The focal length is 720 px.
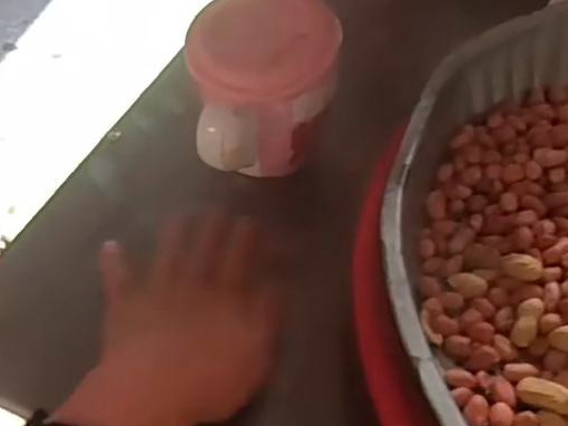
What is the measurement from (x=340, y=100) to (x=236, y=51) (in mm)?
176

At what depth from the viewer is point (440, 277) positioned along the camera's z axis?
0.419 m

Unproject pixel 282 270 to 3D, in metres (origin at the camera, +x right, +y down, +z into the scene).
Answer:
(-0.001, 0.034, 0.425)

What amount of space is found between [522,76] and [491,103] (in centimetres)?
3.3

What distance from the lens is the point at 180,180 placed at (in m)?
0.475

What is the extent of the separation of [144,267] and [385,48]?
0.319 meters

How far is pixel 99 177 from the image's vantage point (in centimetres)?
47.8

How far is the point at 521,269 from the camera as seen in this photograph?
1.317 feet

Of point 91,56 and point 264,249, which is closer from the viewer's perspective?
point 264,249

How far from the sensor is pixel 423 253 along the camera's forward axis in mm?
423

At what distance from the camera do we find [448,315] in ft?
1.297

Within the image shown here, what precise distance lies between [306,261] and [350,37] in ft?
0.882

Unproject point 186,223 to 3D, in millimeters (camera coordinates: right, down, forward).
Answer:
(-61, 7, 445)

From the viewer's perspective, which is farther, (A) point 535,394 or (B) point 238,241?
(B) point 238,241

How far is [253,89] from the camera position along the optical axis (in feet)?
1.340

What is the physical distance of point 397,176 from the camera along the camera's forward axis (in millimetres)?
396

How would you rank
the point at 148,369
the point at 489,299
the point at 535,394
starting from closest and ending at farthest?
the point at 148,369 → the point at 535,394 → the point at 489,299

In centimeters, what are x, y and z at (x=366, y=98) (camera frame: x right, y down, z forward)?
(6.5, -9.0, 58.2)

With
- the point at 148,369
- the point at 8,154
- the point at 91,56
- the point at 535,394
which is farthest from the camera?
the point at 91,56

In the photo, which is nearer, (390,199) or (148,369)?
(148,369)

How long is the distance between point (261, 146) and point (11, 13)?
1.458 m

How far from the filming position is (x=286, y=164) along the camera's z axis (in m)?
0.469

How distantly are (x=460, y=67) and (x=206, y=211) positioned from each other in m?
0.183
